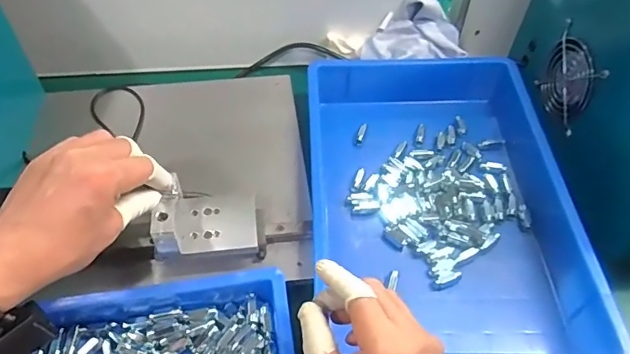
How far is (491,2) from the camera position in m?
0.630

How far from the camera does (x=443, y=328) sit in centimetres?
46.1

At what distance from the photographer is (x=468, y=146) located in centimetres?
58.6

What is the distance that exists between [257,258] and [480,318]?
0.214 m

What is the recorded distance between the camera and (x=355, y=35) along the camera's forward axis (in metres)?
0.645

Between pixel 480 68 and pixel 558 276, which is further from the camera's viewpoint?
pixel 480 68

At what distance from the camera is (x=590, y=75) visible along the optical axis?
19.93 inches

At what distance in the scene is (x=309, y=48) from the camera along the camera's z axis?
669 mm

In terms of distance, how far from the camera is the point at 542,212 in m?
0.516

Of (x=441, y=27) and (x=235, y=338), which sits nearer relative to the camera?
(x=235, y=338)

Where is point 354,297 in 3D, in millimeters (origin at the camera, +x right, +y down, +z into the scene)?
(27, 83, 344)

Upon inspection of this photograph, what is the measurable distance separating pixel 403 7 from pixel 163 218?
0.402 meters

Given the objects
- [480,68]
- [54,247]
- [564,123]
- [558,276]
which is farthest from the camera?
[480,68]

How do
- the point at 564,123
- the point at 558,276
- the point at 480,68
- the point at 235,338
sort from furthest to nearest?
1. the point at 480,68
2. the point at 564,123
3. the point at 558,276
4. the point at 235,338

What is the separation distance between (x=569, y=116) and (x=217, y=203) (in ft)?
1.235

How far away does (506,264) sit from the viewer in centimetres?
49.8

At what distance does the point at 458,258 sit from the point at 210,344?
0.821 ft

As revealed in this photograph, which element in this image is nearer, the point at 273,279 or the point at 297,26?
the point at 273,279

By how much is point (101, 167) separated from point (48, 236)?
0.187 feet

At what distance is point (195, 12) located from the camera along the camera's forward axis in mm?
608

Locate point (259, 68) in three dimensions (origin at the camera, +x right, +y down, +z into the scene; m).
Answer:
(-0.075, -0.146, 0.667)

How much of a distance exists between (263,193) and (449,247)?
0.195 m

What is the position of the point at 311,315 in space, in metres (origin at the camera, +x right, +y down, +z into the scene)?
(-0.002, 0.101, 0.363)
